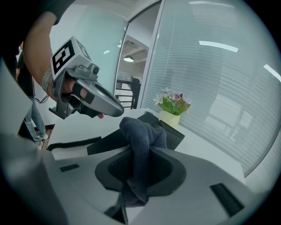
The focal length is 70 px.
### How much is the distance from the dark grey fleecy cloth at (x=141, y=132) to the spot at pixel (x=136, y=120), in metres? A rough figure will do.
approx. 0.02 metres

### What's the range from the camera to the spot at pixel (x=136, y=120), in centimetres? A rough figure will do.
approx. 11 centimetres

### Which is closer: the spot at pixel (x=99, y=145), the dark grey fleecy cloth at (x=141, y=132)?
the dark grey fleecy cloth at (x=141, y=132)

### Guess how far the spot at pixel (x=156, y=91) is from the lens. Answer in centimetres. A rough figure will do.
approx. 54 centimetres

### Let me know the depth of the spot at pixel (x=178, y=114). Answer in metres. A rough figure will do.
approx. 0.31 metres

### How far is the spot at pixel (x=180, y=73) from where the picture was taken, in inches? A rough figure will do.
approx. 15 inches

